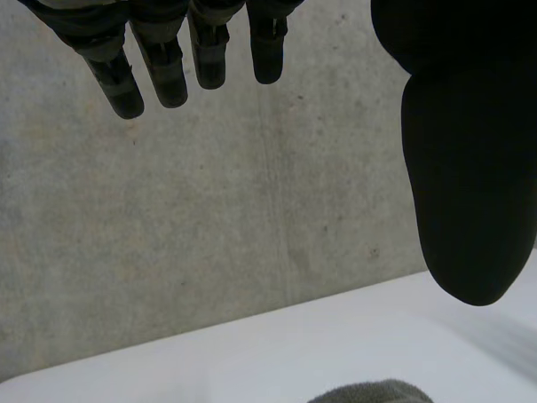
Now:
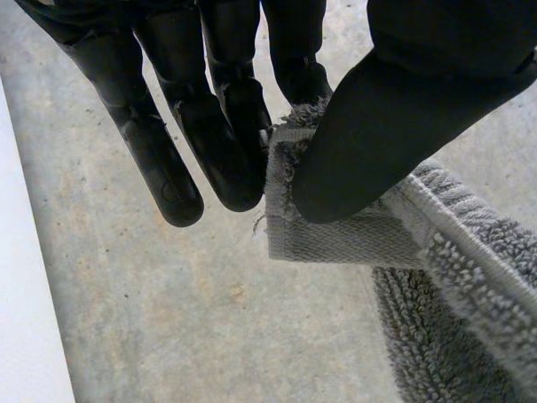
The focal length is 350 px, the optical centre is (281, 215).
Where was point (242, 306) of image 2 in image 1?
[132, 141]
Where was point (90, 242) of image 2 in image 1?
out of view
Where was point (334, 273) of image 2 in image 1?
[237, 130]
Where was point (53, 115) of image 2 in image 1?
out of view
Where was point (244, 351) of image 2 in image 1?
[128, 186]
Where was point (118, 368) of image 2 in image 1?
out of view
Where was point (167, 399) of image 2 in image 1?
[36, 217]
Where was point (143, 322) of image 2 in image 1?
[11, 133]
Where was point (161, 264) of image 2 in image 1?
[39, 72]
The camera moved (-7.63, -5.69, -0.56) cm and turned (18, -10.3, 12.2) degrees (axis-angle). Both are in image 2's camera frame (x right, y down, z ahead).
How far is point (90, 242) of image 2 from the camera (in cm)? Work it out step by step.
In image 1: out of view, so can't triangulate
Depth: about 66.1 cm
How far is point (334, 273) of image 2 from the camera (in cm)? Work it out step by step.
In image 1: (237, 130)
Lens distortion: small
With the camera's turn undone = (237, 130) rotated by (-18, 10.3, -12.2) degrees = (296, 246)
Parallax in x = 296 - 334 = -38 px
Pixels from centre = 296 - 281 = 15 px
Depth = (focal length * move right - pixels from centre * move ahead) / parallax = (350 * (-7.63) - 15 * (-0.56)) / (-38) = (-2670.5 - (-8.4)) / (-38) = -2662.1 / (-38) = 70.1 cm
